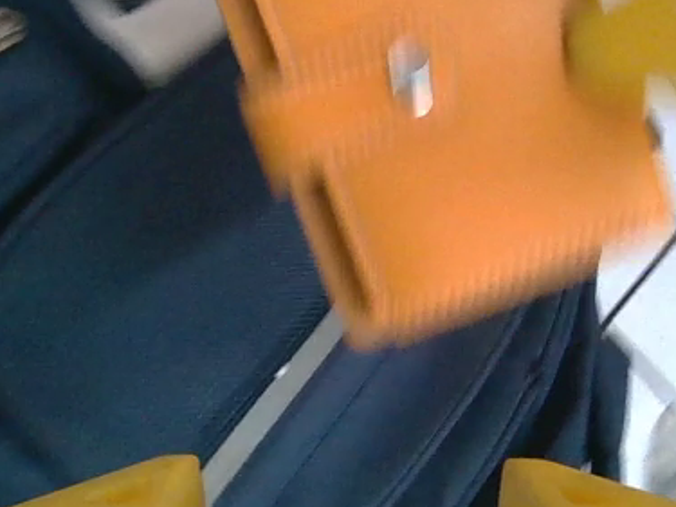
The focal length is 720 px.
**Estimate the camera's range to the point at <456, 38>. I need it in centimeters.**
15.6 cm

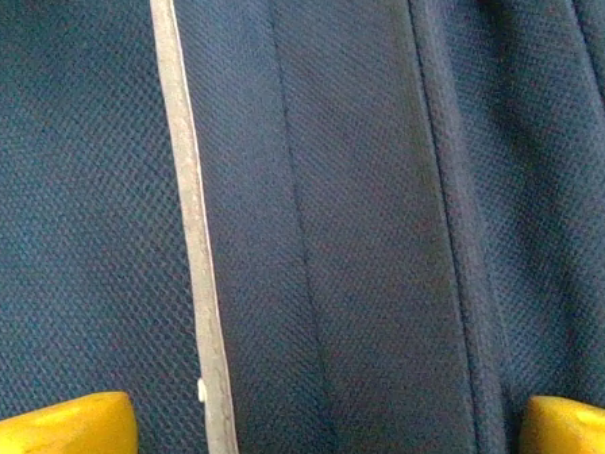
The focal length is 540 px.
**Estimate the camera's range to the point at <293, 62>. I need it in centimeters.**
12.1 cm

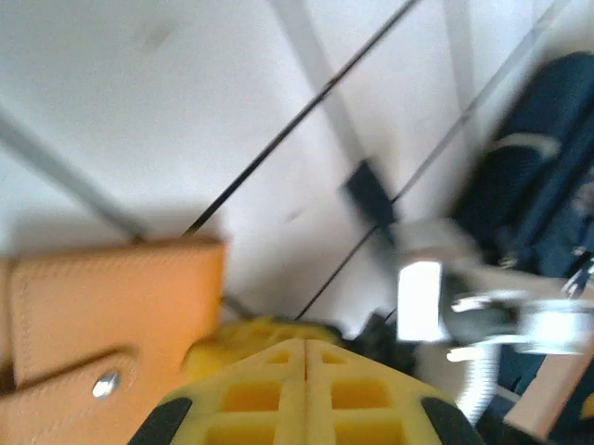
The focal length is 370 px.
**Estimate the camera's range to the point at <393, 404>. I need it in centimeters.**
6.3 cm

